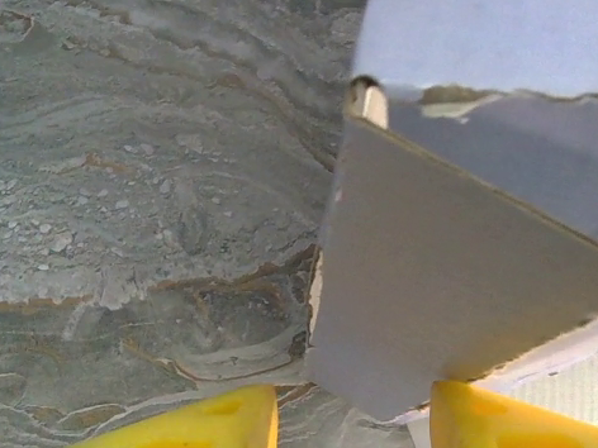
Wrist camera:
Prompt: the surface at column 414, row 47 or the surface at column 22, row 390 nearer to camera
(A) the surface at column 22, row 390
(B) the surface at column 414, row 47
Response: B

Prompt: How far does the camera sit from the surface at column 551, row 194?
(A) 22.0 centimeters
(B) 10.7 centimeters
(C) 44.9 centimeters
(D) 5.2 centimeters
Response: D

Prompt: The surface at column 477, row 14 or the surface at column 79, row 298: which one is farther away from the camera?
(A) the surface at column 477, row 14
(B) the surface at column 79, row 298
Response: B

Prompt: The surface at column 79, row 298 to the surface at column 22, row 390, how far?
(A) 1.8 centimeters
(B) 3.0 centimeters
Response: B

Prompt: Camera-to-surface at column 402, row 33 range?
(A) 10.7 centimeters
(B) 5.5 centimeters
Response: B

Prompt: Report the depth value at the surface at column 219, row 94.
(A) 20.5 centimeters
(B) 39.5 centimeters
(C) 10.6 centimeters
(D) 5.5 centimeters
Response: A

